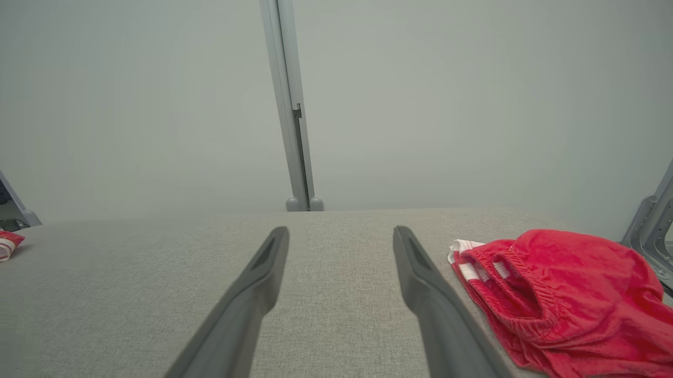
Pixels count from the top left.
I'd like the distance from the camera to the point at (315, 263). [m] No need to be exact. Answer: 0.31
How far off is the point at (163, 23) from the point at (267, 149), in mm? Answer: 366
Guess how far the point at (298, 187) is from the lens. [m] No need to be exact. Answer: 0.78
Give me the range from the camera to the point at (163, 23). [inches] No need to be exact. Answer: 23
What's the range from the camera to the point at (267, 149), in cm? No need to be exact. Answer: 72
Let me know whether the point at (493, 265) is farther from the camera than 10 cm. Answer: Yes
